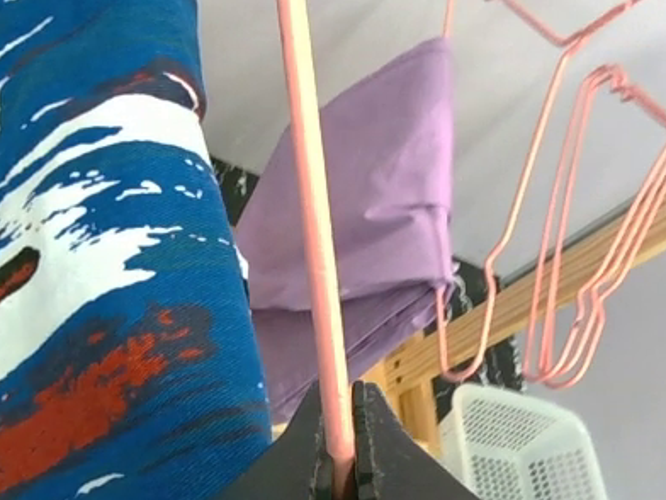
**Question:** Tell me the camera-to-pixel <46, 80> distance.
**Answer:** 21.5 cm

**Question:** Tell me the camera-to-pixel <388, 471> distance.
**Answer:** 9.0 cm

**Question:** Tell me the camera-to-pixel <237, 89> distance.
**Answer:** 79.5 cm

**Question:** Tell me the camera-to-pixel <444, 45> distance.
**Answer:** 57.5 cm

